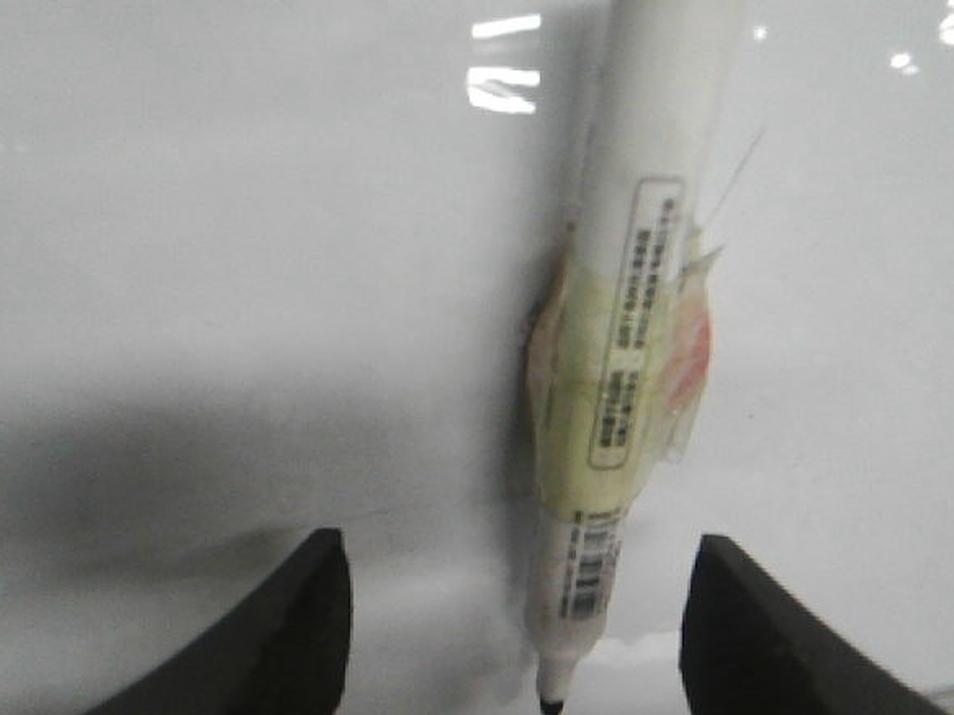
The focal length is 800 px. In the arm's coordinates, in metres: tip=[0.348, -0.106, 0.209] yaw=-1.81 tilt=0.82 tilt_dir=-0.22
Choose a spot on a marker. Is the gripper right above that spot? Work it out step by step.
Marker: at (622, 334)
Where the gripper would land: (513, 636)
Offset right in the picture: about 0.014 m
Offset up in the picture: about 0.030 m
Picture right, in the arm's axes = (cos(yaw), sin(yaw)) = (cos(-1.81), sin(-1.81)) = (-0.237, -0.972)
Picture up, in the arm's axes = (-sin(yaw), cos(yaw)) = (0.972, -0.237)
Move = offset right * picture right + offset up * picture up = 0.014 * (-0.237, -0.972) + 0.030 * (0.972, -0.237) = (0.026, -0.021) m
Target = tip + move = (0.348, -0.106) + (0.026, -0.021) = (0.374, -0.127) m
Distance to move = sqrt(0.026^2 + (-0.021)^2) = 0.033 m
Lined up (within 0.02 m)? 0.033 >= 0.02, so no
